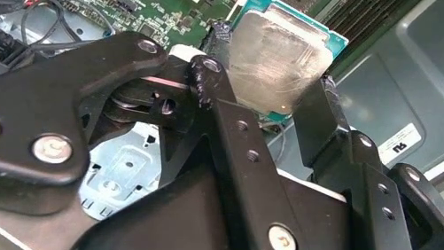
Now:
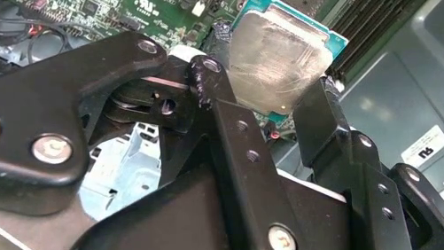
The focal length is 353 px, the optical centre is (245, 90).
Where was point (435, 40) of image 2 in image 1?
[416, 46]
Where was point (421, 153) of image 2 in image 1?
[395, 148]
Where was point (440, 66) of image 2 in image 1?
[419, 69]
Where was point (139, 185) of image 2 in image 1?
[123, 162]
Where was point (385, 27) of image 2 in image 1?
[371, 31]
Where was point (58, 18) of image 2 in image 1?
out of view
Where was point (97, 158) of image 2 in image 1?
hidden
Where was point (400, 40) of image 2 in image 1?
[383, 44]
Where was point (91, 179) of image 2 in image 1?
hidden
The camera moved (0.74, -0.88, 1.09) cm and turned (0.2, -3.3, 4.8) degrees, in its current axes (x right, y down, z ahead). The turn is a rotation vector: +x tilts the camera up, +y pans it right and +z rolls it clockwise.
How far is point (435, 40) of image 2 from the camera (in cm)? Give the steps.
Match in image 1: (416, 46)
Lens distortion: small
Without the rotation = (416, 46) rotated by (-0.2, 3.3, -4.8) degrees = (437, 31)
Shift in y = 31 − 40 = -9 px, too small to triangulate
Depth by eye ≈ 25.2 cm
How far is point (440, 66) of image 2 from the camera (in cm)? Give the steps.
Match in image 1: (419, 69)
Lens distortion: small
Without the rotation = (419, 69) rotated by (-0.2, 3.3, -4.8) degrees = (443, 54)
Shift in y = 54 − 66 = -12 px
Pixels from centre = 54 − 90 = -36 px
Depth = (focal length × move down − pixels from centre × move ahead) / shift = (353 × (-0.88) − (-36) × 1.09) / (-12) = (-310.64 − (-39.24)) / (-12) = -271.4 / (-12) = 22.6 cm
